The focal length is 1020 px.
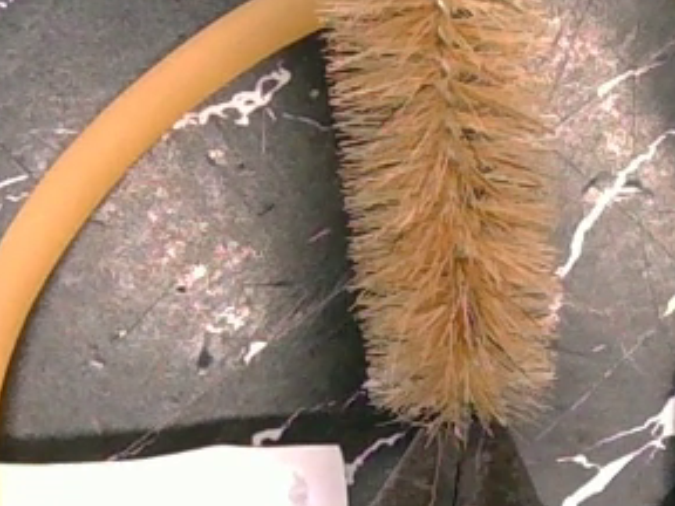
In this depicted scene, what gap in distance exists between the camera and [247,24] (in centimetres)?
13.3

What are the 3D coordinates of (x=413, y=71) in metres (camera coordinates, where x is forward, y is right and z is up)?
(0.118, 0.009, 0.021)

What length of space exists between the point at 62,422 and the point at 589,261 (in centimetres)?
8.0

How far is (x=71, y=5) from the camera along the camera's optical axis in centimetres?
13.9

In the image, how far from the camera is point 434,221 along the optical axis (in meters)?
0.121

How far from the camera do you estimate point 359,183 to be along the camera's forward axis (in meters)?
0.125

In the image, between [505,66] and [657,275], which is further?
[657,275]

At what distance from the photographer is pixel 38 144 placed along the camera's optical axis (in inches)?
5.66

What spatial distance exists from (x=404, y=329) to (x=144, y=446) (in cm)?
5.1

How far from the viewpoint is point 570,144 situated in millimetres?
139

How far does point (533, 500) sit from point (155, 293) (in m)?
0.065

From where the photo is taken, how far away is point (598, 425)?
150 mm

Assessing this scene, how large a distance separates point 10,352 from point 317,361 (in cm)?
4.1

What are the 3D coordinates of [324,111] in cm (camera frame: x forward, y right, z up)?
(14.0, -0.1, 1.9)

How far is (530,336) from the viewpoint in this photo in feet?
0.406

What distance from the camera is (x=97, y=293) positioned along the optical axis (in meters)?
0.149

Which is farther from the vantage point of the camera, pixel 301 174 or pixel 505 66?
pixel 301 174

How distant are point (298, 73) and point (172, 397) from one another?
5.0 centimetres

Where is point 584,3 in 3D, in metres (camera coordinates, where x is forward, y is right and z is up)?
(0.133, 0.033, 0.033)
